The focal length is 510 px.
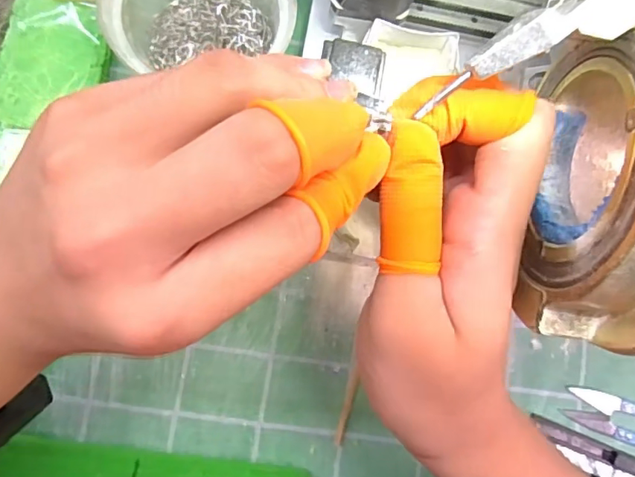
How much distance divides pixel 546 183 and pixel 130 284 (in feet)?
0.51

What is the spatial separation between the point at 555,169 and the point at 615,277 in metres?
0.07

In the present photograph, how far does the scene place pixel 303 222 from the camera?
0.444 ft

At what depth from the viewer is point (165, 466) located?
0.28 metres

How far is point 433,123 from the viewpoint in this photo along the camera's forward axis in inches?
6.56

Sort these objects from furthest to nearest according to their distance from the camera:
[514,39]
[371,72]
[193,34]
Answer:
[193,34]
[371,72]
[514,39]

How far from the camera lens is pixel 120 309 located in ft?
0.42

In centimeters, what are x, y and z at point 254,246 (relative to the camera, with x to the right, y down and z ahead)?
(-1.6, 0.2, 13.2)

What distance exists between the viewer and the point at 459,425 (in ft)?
0.59

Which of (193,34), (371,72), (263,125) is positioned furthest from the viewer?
(193,34)

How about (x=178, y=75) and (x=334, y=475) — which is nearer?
(x=178, y=75)

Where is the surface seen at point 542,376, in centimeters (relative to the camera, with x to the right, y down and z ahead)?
(13.8, 8.3, 31.3)

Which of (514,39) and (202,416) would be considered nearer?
(514,39)

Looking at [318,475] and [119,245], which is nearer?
[119,245]

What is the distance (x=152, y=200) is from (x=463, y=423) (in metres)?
0.13

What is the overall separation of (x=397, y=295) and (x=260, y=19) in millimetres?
204

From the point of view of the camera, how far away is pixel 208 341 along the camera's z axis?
0.984 ft

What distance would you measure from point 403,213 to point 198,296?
73mm

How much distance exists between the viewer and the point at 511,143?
0.532 ft

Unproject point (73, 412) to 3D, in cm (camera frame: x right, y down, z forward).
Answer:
(-13.4, 9.5, 29.5)

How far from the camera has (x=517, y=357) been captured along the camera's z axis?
0.31 meters

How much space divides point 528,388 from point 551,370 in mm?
19

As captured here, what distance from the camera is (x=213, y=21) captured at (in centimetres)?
29.3
